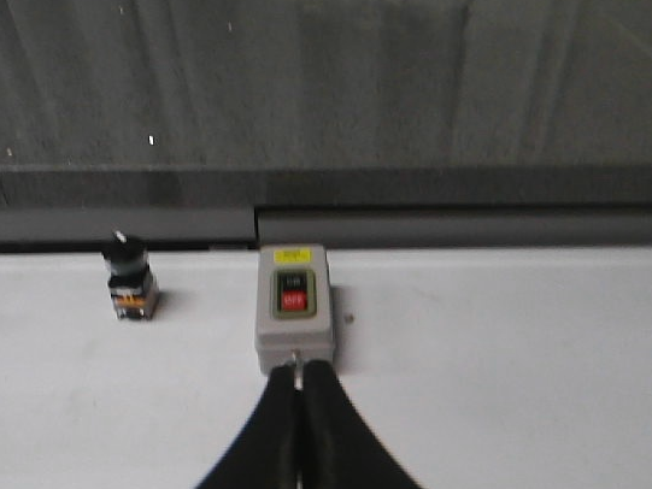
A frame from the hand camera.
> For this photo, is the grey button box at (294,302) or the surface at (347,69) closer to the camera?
the grey button box at (294,302)
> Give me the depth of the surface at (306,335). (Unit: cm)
43.3 cm
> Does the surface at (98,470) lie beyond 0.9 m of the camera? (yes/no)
no
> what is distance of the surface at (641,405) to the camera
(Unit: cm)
44.3 cm
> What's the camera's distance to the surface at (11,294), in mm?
525 mm
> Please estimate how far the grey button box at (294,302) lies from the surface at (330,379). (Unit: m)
0.347 m
